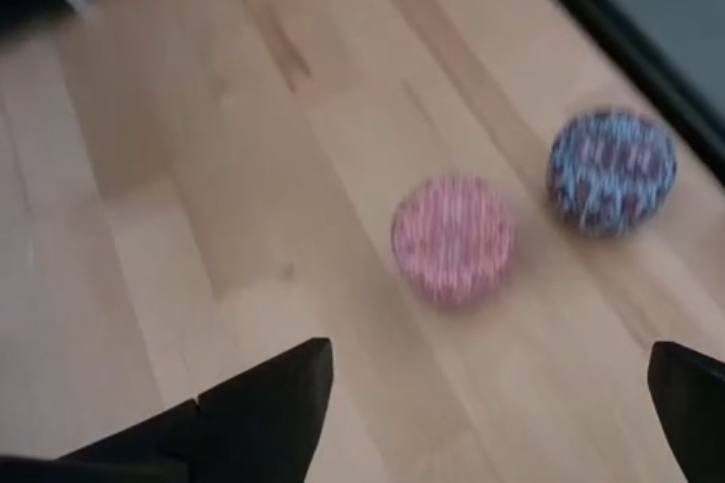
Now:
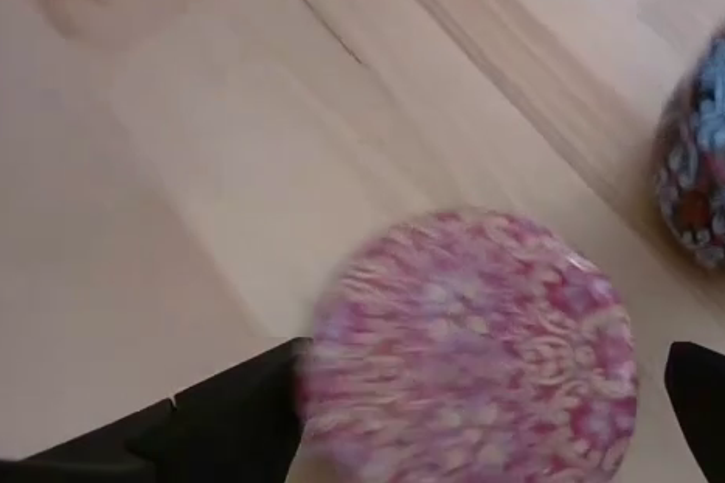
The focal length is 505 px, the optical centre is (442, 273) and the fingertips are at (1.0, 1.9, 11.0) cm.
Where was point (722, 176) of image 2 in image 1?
[556, 175]
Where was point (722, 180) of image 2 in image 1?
[556, 177]
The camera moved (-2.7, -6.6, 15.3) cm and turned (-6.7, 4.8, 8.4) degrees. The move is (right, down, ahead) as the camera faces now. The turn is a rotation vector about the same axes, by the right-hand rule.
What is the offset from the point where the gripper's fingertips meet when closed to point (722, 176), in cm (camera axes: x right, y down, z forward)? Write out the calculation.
Same point in image 1: (556, 175)
Lens distortion: small
Without the rotation = (556, 175) rotated by (6.7, -4.8, -8.4) degrees = (495, 101)
Shift in x = 495 - 722 = -227 px
Pixels from centre = 495 - 442 = 53 px
Depth = (focal length * move right - pixels from centre * move ahead) / shift = (505 * (-2.7) - 53 * 15.3) / (-227) = (-1363.5 - 810.9) / (-227) = -2174.4 / (-227) = 9.6 cm
Right of the camera = (x - centre x) * depth / focal length = (722 - 442) * 9.6 / 505 = 5.3 cm
Down from the camera = (y - centre y) * depth / focal length = (176 - 273) * 9.6 / 505 = -1.8 cm
From the fingertips = (right, down, depth) - fingertips = (5.3, -1.8, 9.6) - (1.0, 1.9, 11.0) = (4.3, -3.7, -1.4) cm
Between the fingers? no
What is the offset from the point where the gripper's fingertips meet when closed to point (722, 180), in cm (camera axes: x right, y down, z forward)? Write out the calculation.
Same point in image 1: (556, 177)
Lens distortion: small
Without the rotation = (556, 177) rotated by (6.7, -4.8, -8.4) degrees = (495, 103)
Shift in x = 495 - 722 = -227 px
Pixels from centre = 495 - 442 = 53 px
Depth = (focal length * move right - pixels from centre * move ahead) / shift = (505 * (-2.7) - 53 * 15.3) / (-227) = (-1363.5 - 810.9) / (-227) = -2174.4 / (-227) = 9.6 cm
Right of the camera = (x - centre x) * depth / focal length = (722 - 442) * 9.6 / 505 = 5.3 cm
Down from the camera = (y - centre y) * depth / focal length = (180 - 273) * 9.6 / 505 = -1.8 cm
From the fingertips = (right, down, depth) - fingertips = (5.3, -1.8, 9.6) - (1.0, 1.9, 11.0) = (4.3, -3.7, -1.4) cm
Between the fingers? no
